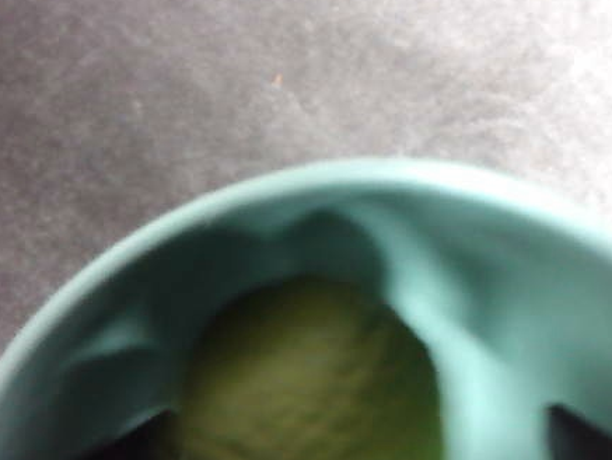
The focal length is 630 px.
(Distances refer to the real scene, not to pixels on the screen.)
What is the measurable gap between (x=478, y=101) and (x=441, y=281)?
4.7cm

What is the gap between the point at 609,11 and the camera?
13.9 cm

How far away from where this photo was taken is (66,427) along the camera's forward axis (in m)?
0.11

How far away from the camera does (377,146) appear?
0.463 feet

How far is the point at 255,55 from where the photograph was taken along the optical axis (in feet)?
0.45

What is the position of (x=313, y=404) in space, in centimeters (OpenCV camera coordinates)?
(0.1, 2.7, 9.8)

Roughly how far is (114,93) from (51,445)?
7.0 cm

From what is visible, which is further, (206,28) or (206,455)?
(206,28)

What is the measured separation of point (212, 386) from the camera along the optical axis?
103 mm

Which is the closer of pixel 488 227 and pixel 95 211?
pixel 488 227

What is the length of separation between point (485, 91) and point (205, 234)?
72mm

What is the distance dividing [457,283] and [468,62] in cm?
5.5

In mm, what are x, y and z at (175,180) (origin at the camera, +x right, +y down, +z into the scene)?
(-28, -11, 141)

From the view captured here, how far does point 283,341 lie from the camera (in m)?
0.10

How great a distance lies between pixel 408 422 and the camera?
4.12 inches

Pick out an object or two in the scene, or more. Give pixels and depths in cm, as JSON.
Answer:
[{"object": "avocado", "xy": [308, 446], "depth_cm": 9.8}]

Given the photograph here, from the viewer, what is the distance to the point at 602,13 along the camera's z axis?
139 millimetres
